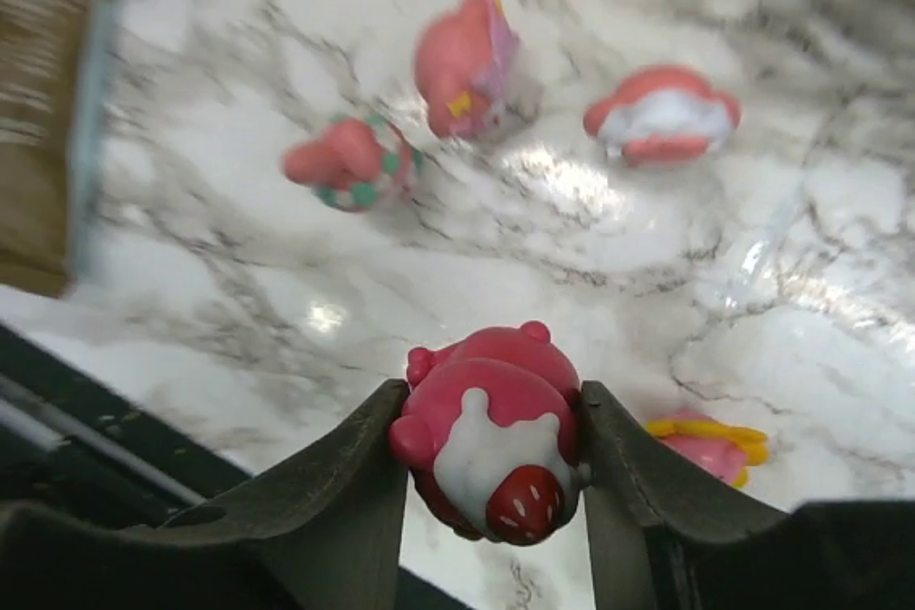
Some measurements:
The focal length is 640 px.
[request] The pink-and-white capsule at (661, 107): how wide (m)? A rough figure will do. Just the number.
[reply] 0.04
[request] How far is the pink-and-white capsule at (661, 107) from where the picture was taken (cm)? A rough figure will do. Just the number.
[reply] 23
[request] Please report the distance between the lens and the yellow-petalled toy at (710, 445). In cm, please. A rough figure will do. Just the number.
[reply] 24
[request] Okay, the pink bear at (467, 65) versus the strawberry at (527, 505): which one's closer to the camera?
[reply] strawberry
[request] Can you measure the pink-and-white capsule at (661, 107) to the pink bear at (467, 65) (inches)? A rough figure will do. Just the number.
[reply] 3
